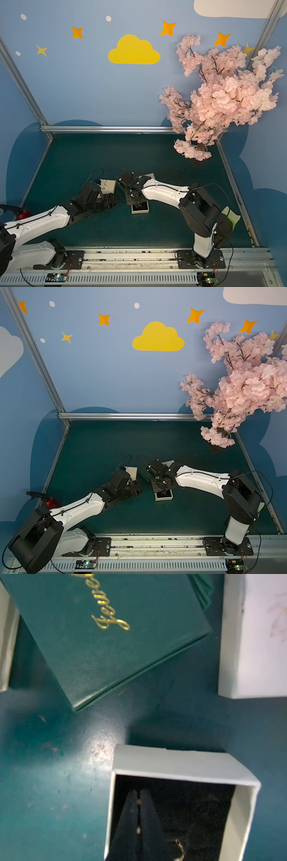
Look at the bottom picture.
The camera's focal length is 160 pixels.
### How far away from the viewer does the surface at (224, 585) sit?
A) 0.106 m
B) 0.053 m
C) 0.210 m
A

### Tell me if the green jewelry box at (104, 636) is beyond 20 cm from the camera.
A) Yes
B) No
B

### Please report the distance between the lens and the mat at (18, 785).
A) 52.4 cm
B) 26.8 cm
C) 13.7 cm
C

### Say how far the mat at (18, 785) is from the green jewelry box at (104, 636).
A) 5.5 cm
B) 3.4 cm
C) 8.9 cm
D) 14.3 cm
D

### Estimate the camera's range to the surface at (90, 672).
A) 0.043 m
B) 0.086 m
B

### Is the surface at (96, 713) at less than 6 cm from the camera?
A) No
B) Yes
A

